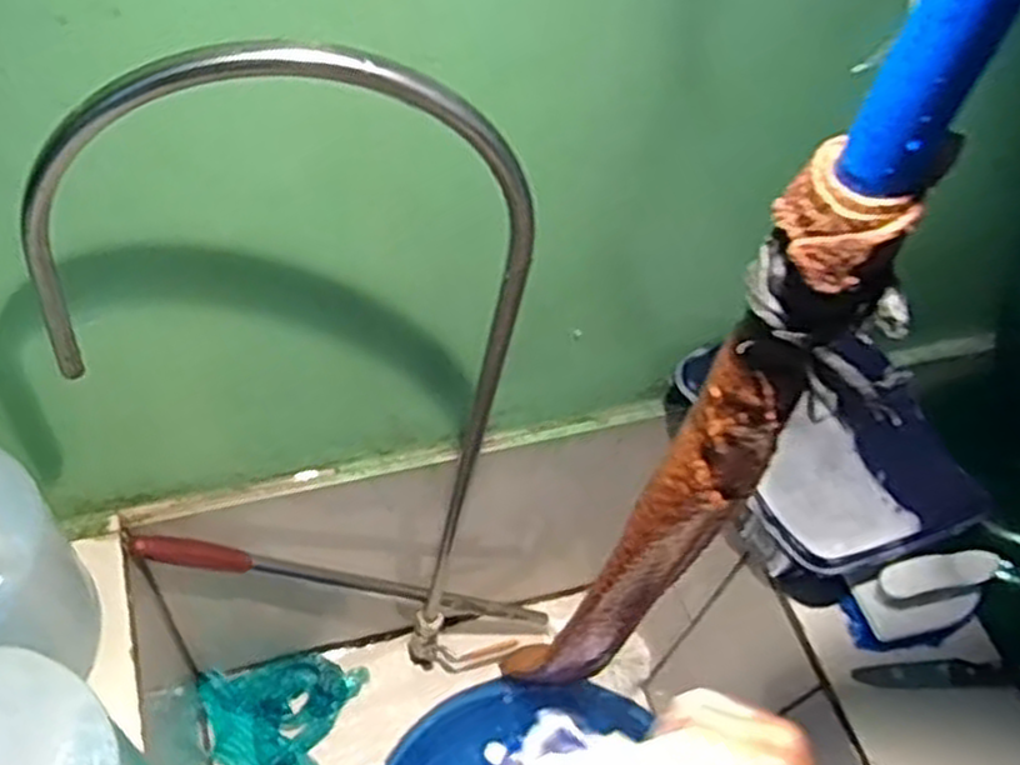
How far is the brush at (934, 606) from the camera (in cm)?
67.4
